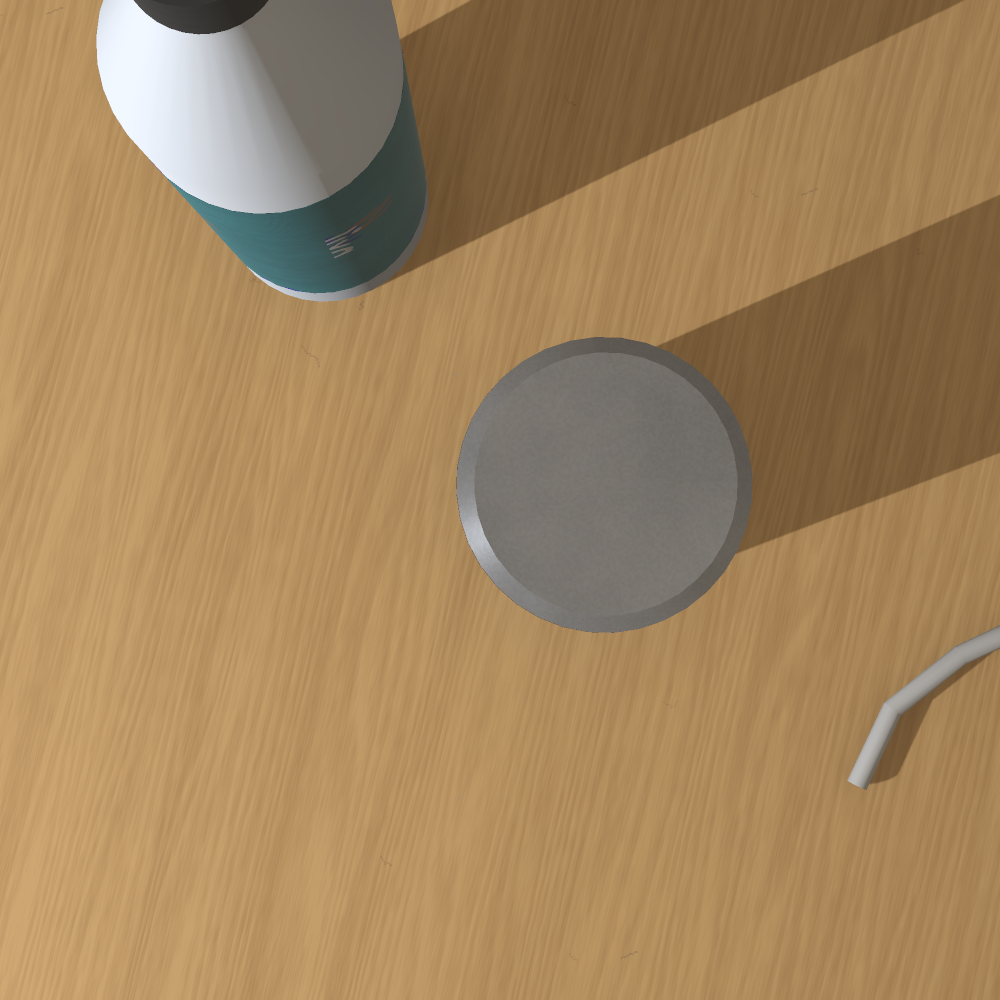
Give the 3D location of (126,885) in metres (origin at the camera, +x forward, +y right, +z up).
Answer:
(0.426, -0.114, -0.117)

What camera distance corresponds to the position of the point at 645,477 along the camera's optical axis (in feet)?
1.010

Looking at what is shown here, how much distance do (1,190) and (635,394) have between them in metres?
0.233

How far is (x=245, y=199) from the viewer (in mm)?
302

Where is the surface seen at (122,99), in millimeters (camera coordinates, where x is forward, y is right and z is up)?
(289, -78, 83)

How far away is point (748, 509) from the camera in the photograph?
31.1 cm

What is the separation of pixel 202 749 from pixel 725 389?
0.638 ft

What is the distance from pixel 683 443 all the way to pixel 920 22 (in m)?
0.206

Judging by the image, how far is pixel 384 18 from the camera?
0.293m

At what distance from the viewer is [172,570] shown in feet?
1.406

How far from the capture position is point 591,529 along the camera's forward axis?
0.307m

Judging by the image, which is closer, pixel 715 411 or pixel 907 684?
pixel 715 411

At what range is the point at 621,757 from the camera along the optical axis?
0.427m

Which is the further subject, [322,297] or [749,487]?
[322,297]

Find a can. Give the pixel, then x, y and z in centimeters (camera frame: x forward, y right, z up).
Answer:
(604, 484), at (30.8, 2.3, 0.3)

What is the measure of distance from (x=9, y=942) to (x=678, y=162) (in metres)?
0.314

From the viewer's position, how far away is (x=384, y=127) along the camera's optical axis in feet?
1.011

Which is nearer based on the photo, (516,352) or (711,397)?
(711,397)
